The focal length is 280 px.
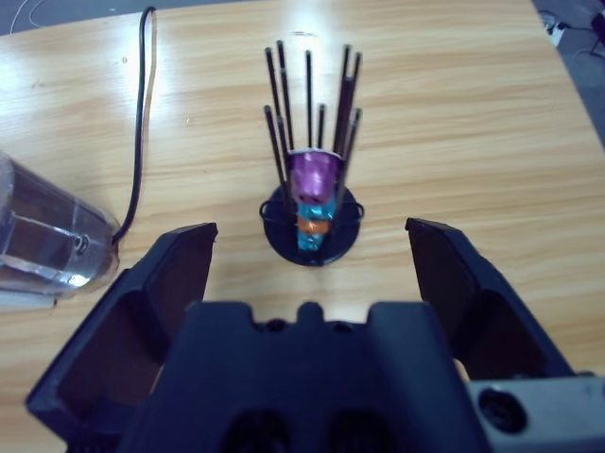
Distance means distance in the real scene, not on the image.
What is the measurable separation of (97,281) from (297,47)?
38.7cm

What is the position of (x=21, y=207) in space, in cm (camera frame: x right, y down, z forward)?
(-20.4, -2.3, 19.2)

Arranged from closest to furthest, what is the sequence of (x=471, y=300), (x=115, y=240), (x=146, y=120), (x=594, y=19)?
(x=471, y=300), (x=115, y=240), (x=146, y=120), (x=594, y=19)

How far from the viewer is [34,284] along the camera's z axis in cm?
23.2

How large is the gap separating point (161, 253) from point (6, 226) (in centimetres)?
18.2

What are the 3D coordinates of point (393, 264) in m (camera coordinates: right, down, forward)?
(0.093, 0.028, 0.312)

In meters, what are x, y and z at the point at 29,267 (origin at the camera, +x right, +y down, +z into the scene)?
(-0.217, 0.022, 0.212)

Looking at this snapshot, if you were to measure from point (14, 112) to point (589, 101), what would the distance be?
195.3cm

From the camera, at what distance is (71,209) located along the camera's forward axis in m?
0.249

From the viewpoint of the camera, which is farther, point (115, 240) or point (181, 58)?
point (181, 58)

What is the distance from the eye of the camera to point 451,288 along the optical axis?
0.297ft

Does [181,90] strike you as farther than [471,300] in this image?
Yes

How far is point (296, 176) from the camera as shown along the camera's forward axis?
0.608 ft

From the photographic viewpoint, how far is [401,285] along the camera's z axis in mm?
306

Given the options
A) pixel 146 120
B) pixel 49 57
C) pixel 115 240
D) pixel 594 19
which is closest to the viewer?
pixel 115 240

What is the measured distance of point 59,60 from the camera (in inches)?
15.03

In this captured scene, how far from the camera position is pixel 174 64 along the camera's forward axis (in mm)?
382

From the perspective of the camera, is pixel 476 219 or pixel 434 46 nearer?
pixel 476 219

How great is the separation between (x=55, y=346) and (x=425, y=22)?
0.625 m

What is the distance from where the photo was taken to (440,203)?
0.331 meters

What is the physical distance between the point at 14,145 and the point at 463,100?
1.923ft

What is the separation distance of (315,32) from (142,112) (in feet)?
0.863

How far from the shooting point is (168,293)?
0.087 m
